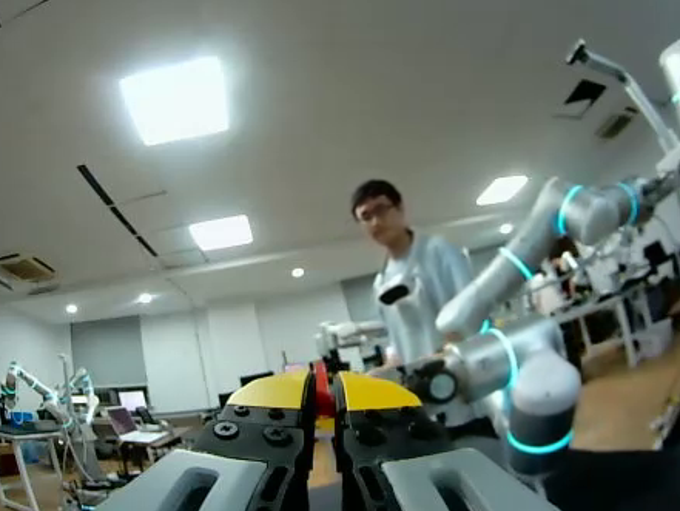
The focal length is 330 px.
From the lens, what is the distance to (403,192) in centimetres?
352.4

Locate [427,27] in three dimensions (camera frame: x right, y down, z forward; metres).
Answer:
(0.555, -1.382, 1.591)

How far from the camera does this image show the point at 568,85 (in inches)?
89.57

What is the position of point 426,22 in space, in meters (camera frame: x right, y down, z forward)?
(0.539, -1.392, 1.557)

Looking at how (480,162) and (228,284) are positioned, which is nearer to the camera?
(480,162)

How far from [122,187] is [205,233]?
1114 millimetres

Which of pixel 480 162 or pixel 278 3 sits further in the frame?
pixel 480 162

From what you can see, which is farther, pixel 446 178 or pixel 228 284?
pixel 228 284

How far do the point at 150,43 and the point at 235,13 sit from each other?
0.478m

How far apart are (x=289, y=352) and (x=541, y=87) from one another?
476.2cm

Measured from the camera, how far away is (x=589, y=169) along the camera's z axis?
14.314ft

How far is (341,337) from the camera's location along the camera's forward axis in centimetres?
215.1

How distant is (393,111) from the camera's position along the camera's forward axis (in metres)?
2.303

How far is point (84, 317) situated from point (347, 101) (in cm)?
543.1

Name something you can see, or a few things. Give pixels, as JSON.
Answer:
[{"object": "red tape", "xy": [323, 388]}]

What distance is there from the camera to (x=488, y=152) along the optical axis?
3130mm

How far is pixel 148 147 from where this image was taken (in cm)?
187.1

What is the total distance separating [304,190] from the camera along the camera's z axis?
3.007 m
